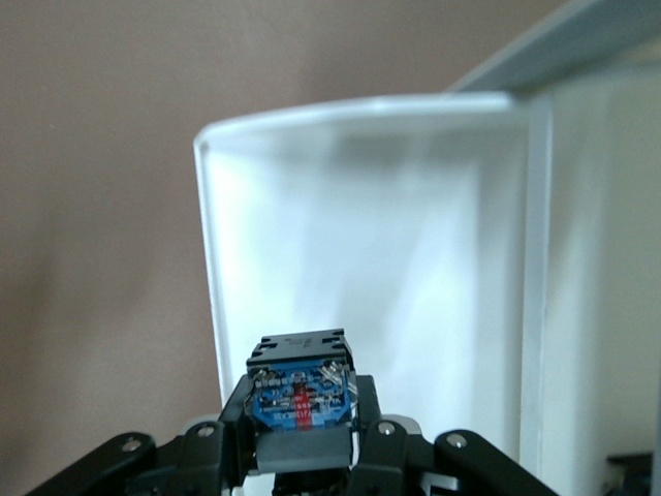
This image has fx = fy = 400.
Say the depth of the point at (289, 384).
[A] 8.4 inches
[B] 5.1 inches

[B] 5.1 inches

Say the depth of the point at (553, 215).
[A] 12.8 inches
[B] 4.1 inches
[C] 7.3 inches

[A] 12.8 inches

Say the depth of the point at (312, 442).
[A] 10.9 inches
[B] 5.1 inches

[B] 5.1 inches

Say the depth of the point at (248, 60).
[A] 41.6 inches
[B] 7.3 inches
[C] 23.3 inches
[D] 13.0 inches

[D] 13.0 inches

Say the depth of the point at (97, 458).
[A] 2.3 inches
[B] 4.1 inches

[B] 4.1 inches

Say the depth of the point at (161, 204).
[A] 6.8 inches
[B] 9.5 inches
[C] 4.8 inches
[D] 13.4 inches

[D] 13.4 inches

